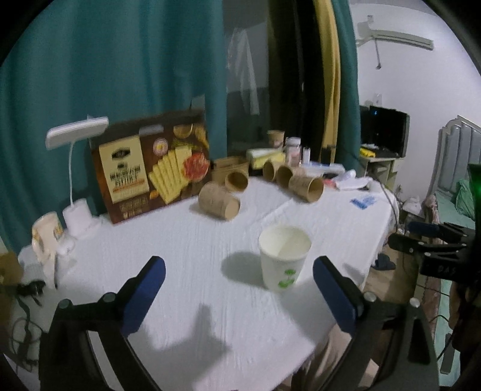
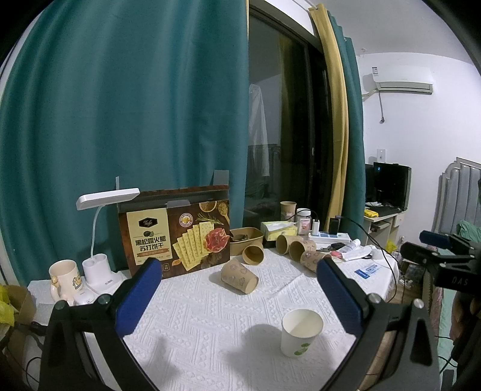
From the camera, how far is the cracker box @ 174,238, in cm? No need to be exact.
Approx. 49 cm
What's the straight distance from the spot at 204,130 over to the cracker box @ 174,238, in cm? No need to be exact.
Approx. 37 cm
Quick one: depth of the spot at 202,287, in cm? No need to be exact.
Approx. 47 cm
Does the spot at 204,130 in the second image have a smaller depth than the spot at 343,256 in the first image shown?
No
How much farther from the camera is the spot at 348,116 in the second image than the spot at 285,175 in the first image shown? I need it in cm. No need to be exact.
42 cm
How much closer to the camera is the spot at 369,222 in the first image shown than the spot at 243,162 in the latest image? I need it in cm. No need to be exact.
28 cm
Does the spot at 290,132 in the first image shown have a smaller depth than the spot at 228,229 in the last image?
No
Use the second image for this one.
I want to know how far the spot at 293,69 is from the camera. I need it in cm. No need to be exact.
Approx. 118 cm
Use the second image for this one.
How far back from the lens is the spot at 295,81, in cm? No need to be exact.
Approx. 120 cm
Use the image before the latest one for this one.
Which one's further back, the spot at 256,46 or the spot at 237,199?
The spot at 256,46
